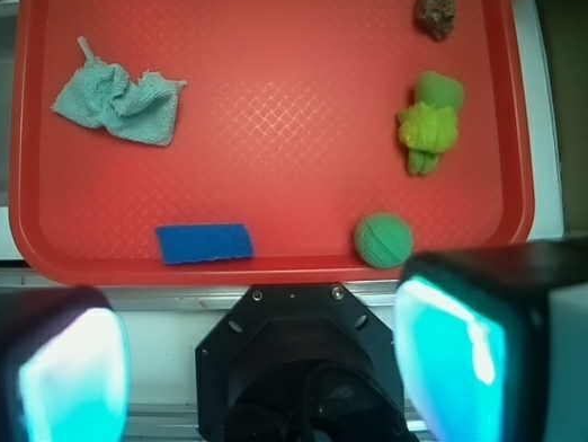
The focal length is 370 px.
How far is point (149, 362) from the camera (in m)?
0.291
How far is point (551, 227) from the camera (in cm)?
30.6
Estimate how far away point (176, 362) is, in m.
0.292
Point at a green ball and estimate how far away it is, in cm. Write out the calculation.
Pixel: (383, 239)
Endpoints: (363, 260), (402, 221)
Span in pixels = sqrt((402 - 363)^2 + (260 - 221)^2) = 55 px
Real span ≈ 4.0 cm
Distance = focal length * real span / span in pixels = 370 * 4.0 / 55 = 26.9 cm
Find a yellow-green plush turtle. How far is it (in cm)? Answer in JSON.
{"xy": [430, 121], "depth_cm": 27.1}
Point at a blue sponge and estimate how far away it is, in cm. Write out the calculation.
Pixel: (203, 241)
Endpoints: (160, 245), (251, 242)
Span in pixels = sqrt((251 - 160)^2 + (245 - 242)^2) = 91 px
Real span ≈ 7.0 cm
Distance = focal length * real span / span in pixels = 370 * 7.0 / 91 = 28.5 cm
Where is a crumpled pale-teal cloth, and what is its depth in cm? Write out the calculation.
Pixel: (121, 105)
Endpoints: (71, 77), (175, 118)
Span in pixels = sqrt((175 - 71)^2 + (118 - 77)^2) = 112 px
Real span ≈ 9.4 cm
Distance = focal length * real span / span in pixels = 370 * 9.4 / 112 = 31.1 cm
